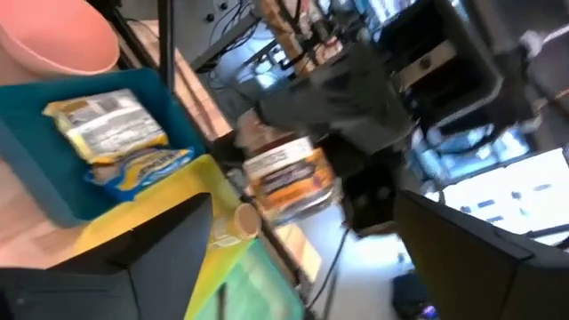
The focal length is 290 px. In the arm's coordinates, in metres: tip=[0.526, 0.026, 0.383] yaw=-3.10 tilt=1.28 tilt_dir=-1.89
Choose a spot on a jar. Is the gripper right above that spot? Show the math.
Jar: pixel (286, 179)
Spot straight below the gripper: below the picture
Gap right in the picture ~ 0.005 m
Gap up in the picture ~ 0.025 m
Picture right, in the arm's axes = (cos(yaw), sin(yaw)) = (cos(-3.10), sin(-3.10)) = (-0.999, -0.042)
Picture up, in the arm's axes = (-sin(yaw), cos(yaw)) = (0.042, -0.999)
Move = gap right * picture right + gap up * picture up = 0.005 * (-0.999, -0.042) + 0.025 * (0.042, -0.999) = (-0.004, -0.025) m
New position = tip + move = (0.526, 0.026) + (-0.004, -0.025) = (0.522, 0.001) m
Length of the move = sqrt((-0.004)**2 + (-0.025)**2) = 0.025 m
Lined up (within 0.02 m)? 0.025 >= 0.02, so no
